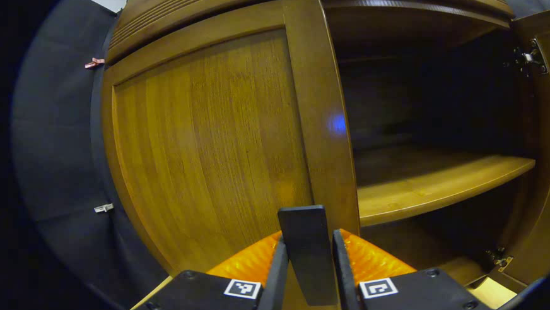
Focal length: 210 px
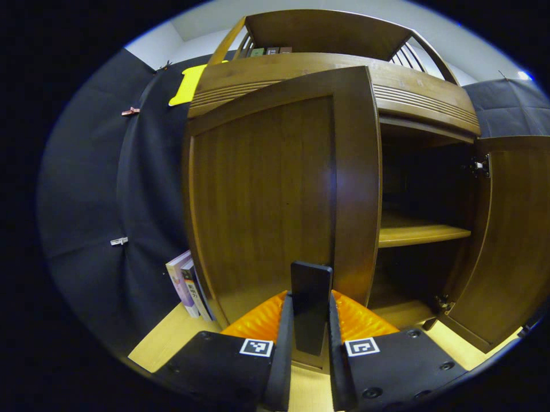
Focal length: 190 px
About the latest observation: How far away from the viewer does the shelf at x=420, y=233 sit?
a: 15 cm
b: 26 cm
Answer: b
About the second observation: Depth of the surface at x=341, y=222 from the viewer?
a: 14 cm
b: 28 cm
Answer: a
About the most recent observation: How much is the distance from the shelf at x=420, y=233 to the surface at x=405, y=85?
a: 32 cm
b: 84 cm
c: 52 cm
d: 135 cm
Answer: a
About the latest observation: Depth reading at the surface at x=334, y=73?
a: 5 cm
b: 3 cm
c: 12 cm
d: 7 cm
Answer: c
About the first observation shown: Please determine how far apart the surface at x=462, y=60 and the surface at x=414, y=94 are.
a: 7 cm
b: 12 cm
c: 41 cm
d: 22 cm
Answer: d
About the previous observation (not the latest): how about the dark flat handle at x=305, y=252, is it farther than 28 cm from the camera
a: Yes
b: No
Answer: b
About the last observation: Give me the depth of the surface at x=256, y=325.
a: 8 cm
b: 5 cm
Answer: a
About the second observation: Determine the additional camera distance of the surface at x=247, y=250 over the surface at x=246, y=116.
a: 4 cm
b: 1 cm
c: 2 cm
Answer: a
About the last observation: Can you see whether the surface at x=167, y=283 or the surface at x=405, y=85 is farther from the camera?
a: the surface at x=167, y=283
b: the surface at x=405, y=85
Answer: a
